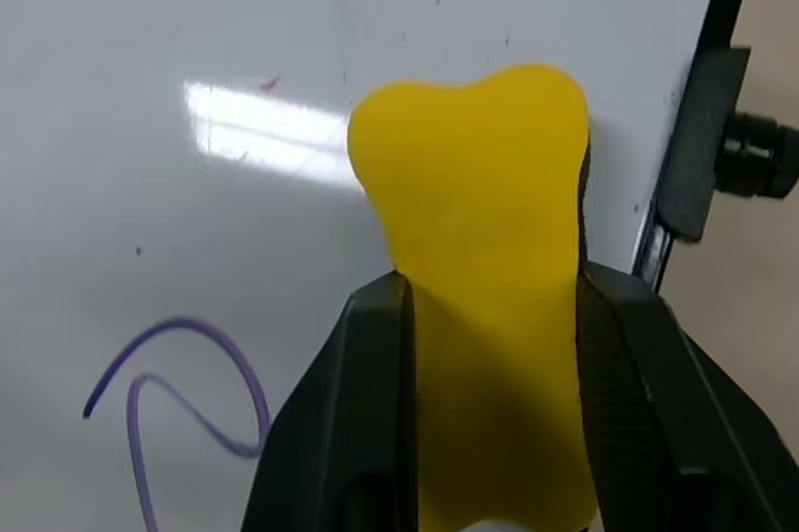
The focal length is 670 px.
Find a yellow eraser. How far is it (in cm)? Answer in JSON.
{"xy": [477, 215], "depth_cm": 9.6}
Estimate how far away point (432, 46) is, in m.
0.12
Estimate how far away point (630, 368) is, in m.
0.07
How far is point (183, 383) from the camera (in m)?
0.12
